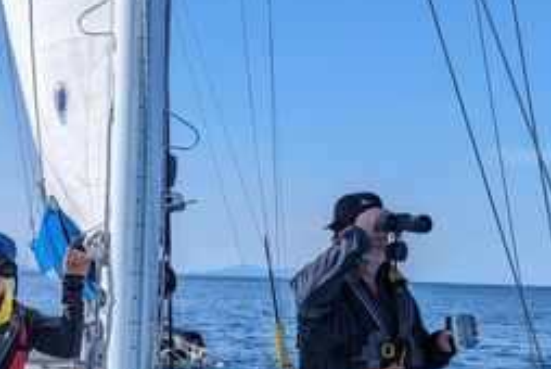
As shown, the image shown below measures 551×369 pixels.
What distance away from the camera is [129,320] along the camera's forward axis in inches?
110

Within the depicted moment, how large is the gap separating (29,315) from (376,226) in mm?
1570

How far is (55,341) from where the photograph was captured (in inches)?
146

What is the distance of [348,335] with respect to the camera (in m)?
3.65

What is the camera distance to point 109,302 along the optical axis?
2875mm

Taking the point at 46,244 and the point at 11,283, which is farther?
the point at 46,244

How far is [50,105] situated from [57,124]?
0.40 feet

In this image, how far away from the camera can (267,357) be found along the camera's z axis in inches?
893

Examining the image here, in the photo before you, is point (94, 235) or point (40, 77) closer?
point (94, 235)

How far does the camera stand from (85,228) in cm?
398

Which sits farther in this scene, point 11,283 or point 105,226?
point 11,283

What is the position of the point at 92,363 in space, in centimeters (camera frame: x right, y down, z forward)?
(-63, 61, 295)

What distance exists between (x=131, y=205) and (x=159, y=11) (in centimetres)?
67

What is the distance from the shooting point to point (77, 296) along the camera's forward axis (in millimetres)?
3530

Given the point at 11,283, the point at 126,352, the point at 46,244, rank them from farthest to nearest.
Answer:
the point at 46,244 → the point at 11,283 → the point at 126,352

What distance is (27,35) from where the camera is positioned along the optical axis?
449cm

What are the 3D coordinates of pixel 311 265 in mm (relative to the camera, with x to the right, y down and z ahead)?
(134, 322, 3539)

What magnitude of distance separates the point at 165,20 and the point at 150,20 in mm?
135

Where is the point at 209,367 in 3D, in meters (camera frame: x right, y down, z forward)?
(-0.54, 1.47, 7.07)

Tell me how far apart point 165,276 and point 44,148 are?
126 cm

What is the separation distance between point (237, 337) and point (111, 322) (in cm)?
2844

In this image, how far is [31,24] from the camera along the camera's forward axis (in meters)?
4.15

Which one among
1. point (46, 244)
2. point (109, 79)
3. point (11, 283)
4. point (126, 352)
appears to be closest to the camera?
point (126, 352)
